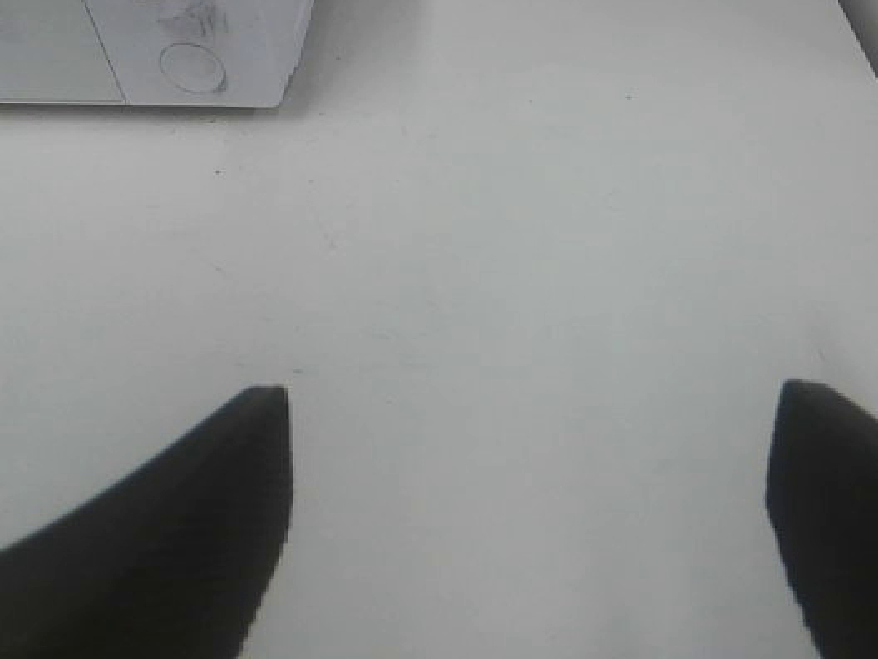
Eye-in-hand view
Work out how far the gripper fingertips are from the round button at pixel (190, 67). 17.2 inches
